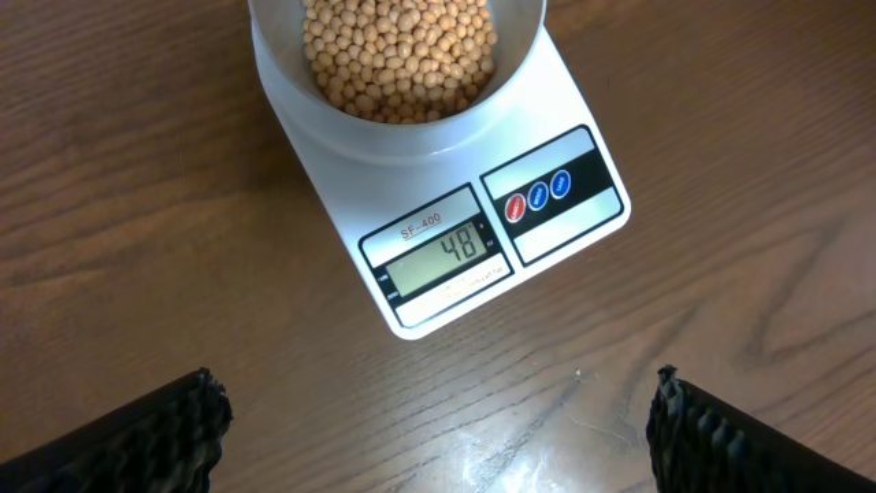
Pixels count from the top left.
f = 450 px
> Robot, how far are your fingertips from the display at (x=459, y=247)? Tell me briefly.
14.8 cm from the fingertips.
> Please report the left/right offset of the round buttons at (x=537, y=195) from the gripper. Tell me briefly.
About 5.3 cm to the right.
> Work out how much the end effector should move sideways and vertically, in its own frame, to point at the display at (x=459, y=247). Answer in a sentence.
The gripper should go 1.0 cm to the right and 3.3 cm down.
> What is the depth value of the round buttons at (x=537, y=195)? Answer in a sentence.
It's about 24.2 cm away.
